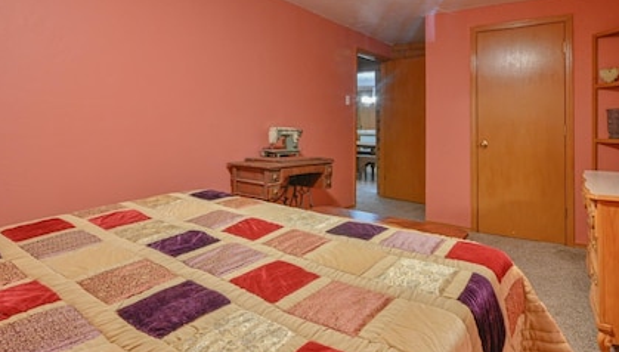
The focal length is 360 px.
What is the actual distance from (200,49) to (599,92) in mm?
3376

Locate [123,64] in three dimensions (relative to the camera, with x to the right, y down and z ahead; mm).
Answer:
(-1156, -713, 2396)

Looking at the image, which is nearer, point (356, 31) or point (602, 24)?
point (602, 24)

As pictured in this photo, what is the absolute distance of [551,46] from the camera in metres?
3.02

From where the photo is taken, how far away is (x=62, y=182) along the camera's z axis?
2.21 metres

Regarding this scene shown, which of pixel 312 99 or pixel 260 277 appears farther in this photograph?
pixel 312 99

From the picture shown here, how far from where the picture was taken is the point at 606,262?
4.95ft

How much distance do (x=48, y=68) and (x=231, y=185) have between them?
1.41m

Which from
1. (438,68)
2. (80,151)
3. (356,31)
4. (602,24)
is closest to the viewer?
(80,151)

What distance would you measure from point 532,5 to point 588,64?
754 mm

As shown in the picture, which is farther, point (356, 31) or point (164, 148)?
point (356, 31)

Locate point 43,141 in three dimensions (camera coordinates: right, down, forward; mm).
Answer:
(-1433, -196, 2135)

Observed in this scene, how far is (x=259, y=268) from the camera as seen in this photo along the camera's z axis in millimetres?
1065

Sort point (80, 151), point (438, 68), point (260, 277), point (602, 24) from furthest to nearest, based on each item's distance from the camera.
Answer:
point (438, 68) → point (602, 24) → point (80, 151) → point (260, 277)

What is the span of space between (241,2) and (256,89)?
0.72 m

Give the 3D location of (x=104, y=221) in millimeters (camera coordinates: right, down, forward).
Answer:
(-854, 187, 1634)

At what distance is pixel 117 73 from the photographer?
2.37 meters

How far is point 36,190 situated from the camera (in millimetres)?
2128

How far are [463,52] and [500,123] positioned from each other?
0.83m

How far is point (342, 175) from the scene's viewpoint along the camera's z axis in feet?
13.9

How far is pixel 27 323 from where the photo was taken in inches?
33.6

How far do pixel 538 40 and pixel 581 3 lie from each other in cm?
43

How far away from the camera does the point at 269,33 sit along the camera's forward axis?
10.8 feet
